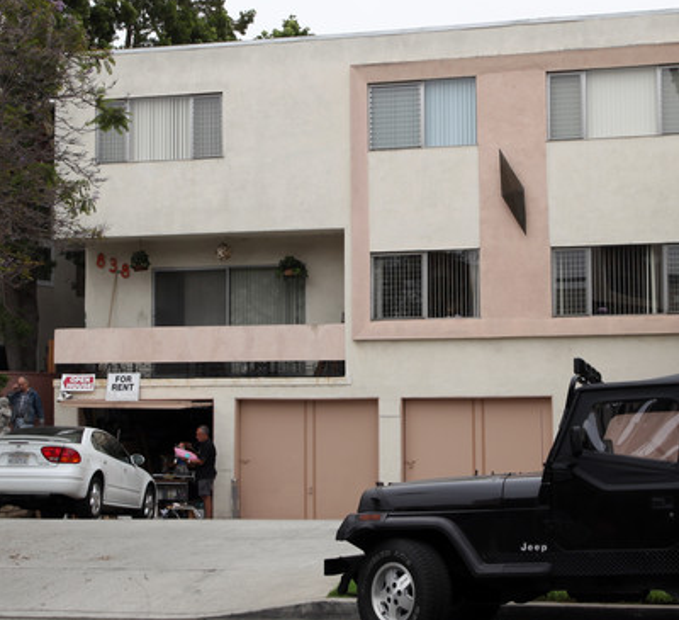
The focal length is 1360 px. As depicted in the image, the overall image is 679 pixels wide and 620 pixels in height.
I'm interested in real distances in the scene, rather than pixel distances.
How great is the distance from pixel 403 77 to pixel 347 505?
7.56m

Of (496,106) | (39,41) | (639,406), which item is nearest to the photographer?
(639,406)

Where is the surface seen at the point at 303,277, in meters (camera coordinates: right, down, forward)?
(-0.67, -0.60, 25.40)

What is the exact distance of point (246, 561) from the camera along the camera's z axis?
46.7 feet

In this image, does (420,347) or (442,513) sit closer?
(442,513)

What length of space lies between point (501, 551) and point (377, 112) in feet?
49.9

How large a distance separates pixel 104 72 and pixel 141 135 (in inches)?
56.0

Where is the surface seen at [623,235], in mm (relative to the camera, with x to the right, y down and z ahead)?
(4766, -1248, 22642)

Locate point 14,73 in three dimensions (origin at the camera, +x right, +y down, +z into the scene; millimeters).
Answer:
(-3556, -2587, 15071)

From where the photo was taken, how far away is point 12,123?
1470cm

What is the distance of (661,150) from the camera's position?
74.0 ft

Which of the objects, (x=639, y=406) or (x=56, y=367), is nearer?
(x=639, y=406)

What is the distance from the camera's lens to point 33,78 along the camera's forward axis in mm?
15471

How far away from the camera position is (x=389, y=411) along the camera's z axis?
77.7ft

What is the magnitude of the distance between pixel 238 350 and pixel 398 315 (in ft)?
9.82

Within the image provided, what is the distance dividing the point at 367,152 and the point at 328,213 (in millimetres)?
1281

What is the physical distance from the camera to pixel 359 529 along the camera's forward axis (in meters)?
10.1

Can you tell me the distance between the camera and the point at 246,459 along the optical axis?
2464cm

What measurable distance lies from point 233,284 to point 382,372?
381 cm

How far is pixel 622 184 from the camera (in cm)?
2270

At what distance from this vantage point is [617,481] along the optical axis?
31.4 feet

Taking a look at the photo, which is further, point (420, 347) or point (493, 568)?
point (420, 347)

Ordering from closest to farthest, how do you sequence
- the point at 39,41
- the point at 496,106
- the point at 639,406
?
the point at 639,406 → the point at 39,41 → the point at 496,106
